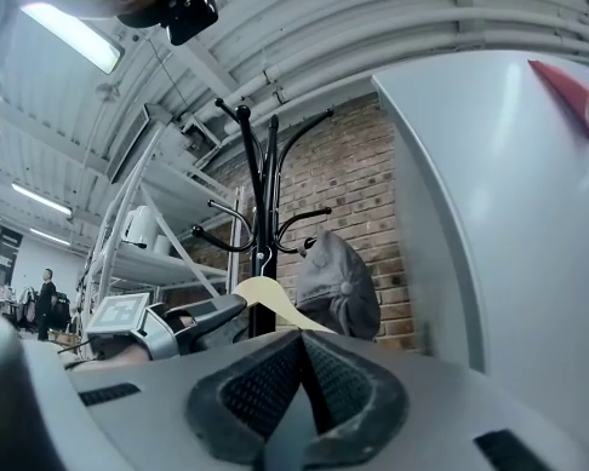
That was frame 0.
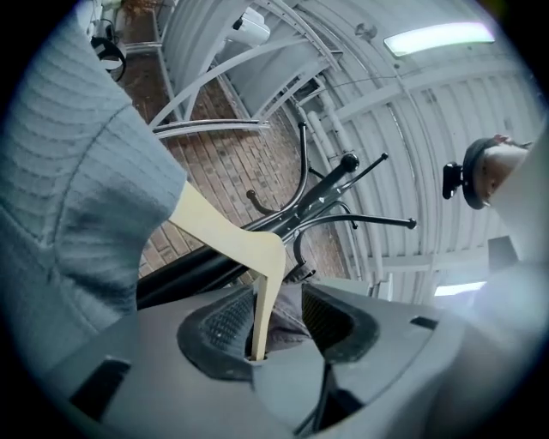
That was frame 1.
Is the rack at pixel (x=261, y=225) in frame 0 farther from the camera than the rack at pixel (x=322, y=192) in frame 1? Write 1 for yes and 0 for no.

1

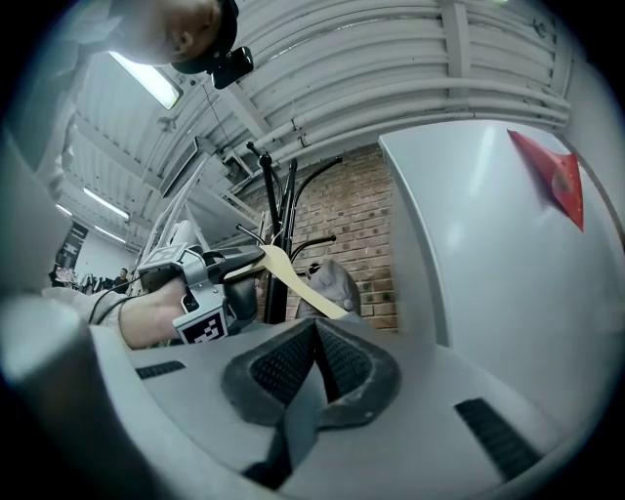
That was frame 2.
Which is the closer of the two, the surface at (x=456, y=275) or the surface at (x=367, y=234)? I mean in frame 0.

The surface at (x=456, y=275).

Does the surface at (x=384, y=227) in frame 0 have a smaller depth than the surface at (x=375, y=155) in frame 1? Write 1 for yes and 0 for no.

1

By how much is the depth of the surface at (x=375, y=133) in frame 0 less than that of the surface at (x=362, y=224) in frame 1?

499 millimeters.

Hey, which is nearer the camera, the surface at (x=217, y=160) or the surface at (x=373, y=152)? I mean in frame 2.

The surface at (x=373, y=152).

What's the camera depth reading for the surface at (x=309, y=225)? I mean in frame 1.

About 218 millimeters.

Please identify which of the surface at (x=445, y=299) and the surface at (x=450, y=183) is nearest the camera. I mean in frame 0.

The surface at (x=450, y=183).

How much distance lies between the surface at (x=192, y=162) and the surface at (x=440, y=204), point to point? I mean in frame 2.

About 2041 millimeters.

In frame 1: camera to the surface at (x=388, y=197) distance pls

About 1200 millimeters.

